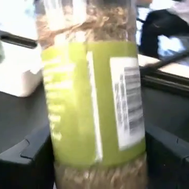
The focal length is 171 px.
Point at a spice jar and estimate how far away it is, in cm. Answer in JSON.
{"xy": [90, 94], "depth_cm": 6.6}
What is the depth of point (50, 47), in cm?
7.1
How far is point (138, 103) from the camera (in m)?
0.074
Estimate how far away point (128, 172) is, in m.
0.068
